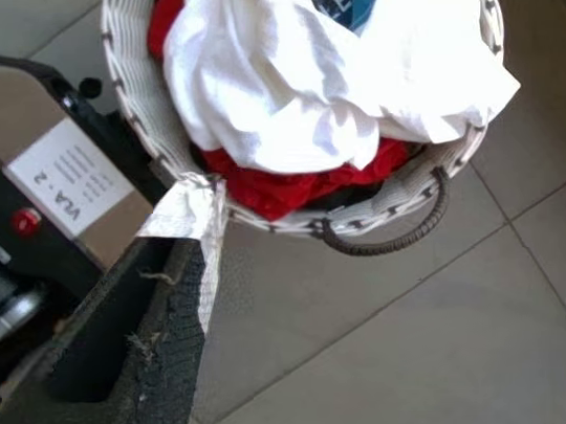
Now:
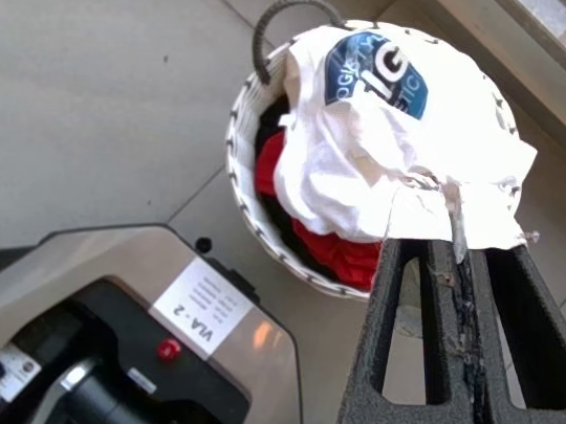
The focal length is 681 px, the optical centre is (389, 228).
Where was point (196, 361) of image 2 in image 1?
[60, 239]
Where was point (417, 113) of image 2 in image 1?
[356, 22]
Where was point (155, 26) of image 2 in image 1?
out of view
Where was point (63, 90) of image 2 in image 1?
out of view
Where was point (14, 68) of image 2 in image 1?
out of view
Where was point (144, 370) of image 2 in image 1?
out of view
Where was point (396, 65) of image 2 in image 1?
out of view
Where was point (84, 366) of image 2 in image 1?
out of view
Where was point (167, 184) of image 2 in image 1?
out of view
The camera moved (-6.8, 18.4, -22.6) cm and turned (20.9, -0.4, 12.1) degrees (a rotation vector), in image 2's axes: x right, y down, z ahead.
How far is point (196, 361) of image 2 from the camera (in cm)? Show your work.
Match in image 1: (60, 239)
Lens distortion: small
With the camera's turn undone = (60, 239) rotated by (-20.9, 0.4, -12.1) degrees = (73, 577)
Parallax in y = 577 - 361 = 216 px
Pixels from centre = 577 - 228 = 349 px
Depth = (focal length · move down - pixels from centre · move ahead) / parallax = (681 · 18.4 - 349 · (-22.6)) / 216 = (12530.4 - (-7887.4)) / 216 = 20417.8 / 216 = 94.5 cm
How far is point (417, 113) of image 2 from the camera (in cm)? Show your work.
Match in image 1: (356, 22)
Lens distortion: small
With the camera's turn undone = (356, 22) rotated by (-20.9, 0.4, -12.1) degrees = (347, 285)
Parallax in y = 285 - 113 = 172 px
Pixels from centre = 285 - 228 = 57 px
Depth = (focal length · move down - pixels from centre · move ahead) / parallax = (681 · 18.4 - 57 · (-22.6)) / 172 = (12530.4 - (-1288.2)) / 172 = 13818.6 / 172 = 80.3 cm
